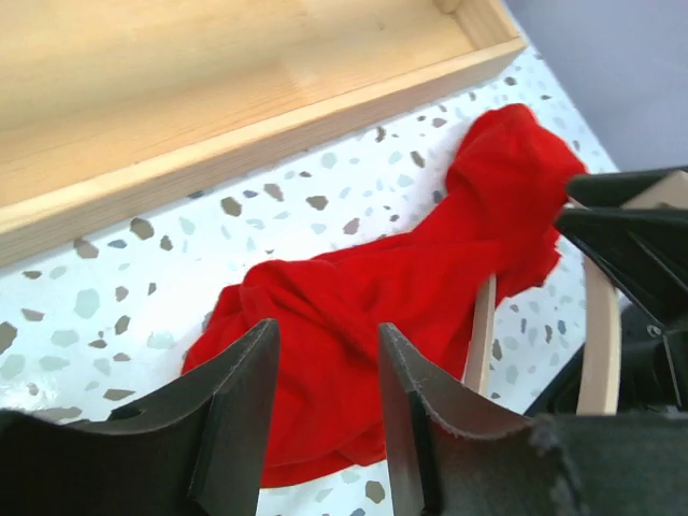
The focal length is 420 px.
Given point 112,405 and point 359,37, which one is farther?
point 359,37

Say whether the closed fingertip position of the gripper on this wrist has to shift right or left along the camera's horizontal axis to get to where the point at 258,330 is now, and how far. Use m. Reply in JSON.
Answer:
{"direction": "left", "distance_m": 0.020}

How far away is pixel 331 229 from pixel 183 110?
162 millimetres

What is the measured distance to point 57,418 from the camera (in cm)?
26.8

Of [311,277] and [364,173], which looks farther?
[364,173]

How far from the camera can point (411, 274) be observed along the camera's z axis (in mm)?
323

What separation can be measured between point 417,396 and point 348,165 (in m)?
0.348

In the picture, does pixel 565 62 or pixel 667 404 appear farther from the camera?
pixel 565 62

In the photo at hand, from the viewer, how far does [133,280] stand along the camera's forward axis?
0.308m

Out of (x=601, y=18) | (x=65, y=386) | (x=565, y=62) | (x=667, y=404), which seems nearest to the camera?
(x=65, y=386)

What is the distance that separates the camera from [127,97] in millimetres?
339

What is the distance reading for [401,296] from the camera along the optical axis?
0.312 metres

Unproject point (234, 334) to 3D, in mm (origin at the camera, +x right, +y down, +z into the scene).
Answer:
(-76, 48, 274)

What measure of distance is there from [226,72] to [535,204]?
0.294m

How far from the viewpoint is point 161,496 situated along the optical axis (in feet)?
0.185

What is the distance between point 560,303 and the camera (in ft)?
1.517

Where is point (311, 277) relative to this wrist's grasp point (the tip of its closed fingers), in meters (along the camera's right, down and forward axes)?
(-0.019, -0.013, 0.137)

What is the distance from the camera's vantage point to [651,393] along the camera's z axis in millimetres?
391

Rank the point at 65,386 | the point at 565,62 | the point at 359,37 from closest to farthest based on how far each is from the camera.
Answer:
the point at 65,386 → the point at 359,37 → the point at 565,62

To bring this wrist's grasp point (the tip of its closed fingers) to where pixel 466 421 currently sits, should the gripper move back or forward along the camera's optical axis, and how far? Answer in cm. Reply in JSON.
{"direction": "back", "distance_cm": 8.2}

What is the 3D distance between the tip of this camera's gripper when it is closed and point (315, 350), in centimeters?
12.4

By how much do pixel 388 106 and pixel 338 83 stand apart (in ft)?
0.195

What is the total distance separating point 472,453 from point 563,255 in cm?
50.2

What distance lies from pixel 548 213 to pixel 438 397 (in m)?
0.290

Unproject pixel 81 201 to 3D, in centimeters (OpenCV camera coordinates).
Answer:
(-17.0, -3.8, 26.2)

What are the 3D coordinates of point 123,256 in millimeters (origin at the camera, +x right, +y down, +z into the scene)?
(-170, -4, 310)

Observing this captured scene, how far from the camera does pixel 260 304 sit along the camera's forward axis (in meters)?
0.273
